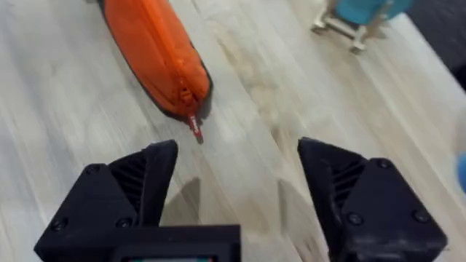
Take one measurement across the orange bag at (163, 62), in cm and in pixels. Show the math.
True size ~ 7.7 cm
Endpoints: (137, 77), (193, 47)
Size in pixels = sqrt((193 - 137)**2 + (77 - 47)**2) = 64 px
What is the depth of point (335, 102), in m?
0.383
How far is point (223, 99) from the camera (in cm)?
36.1
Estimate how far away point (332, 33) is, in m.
0.415
